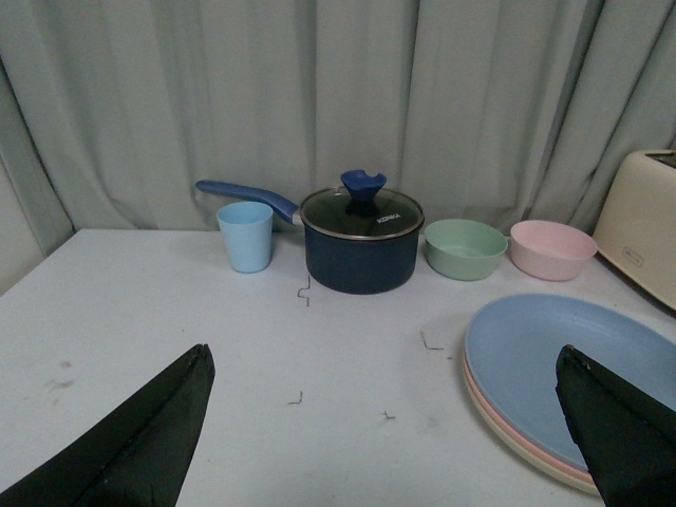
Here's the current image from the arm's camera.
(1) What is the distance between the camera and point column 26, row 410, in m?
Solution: 0.394 m
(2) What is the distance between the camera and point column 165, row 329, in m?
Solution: 0.504 m
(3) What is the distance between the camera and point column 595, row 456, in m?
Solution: 0.087 m
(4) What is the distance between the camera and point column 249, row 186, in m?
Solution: 0.642 m
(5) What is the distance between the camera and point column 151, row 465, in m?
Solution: 0.074 m
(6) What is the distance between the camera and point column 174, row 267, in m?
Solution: 0.623 m
